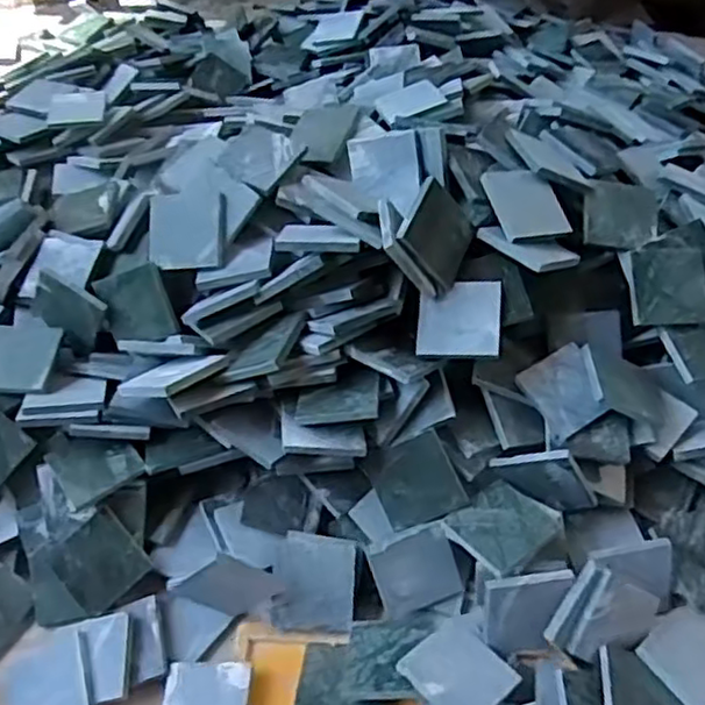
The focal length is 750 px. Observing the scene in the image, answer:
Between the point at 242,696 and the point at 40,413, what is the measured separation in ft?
0.697

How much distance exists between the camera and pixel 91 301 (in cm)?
48.8

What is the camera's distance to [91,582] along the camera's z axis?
46.4cm

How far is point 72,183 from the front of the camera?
634 mm

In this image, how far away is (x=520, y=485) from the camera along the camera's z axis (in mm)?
460

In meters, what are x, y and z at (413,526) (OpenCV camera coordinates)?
(0.037, 0.105, 0.453)

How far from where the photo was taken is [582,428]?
45.7 centimetres

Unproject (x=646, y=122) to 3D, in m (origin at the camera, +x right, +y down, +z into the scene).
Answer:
(0.257, -0.201, 0.656)

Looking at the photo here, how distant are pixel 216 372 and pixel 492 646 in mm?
223

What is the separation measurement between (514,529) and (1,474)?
1.063ft

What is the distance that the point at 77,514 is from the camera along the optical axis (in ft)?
1.558

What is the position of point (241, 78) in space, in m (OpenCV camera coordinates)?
(-0.116, -0.286, 0.784)

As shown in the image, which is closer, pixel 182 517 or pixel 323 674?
pixel 323 674

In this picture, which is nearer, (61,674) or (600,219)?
(61,674)

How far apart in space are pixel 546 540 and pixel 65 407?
0.306m

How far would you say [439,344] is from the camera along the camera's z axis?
0.453 metres

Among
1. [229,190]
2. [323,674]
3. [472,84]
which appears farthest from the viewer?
[472,84]

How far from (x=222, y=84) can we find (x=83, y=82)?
13.7 cm

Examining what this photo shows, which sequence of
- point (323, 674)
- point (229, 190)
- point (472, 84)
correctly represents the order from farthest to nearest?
point (472, 84) > point (229, 190) > point (323, 674)

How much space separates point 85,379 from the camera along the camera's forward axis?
500mm

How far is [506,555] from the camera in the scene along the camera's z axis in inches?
16.41

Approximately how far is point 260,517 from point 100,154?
1.238ft
